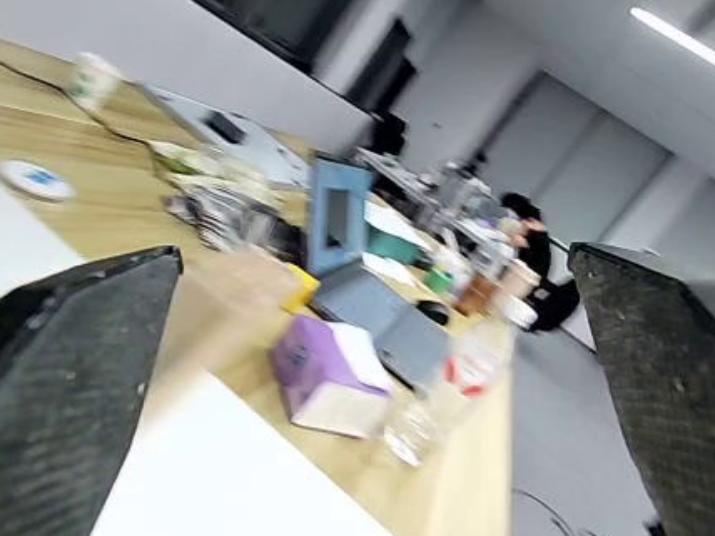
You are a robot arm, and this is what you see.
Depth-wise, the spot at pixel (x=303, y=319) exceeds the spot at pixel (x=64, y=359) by 52.8 centimeters.
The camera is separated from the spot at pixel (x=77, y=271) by 7.3 centimeters.
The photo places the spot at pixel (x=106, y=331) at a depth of 7.4 centimeters.
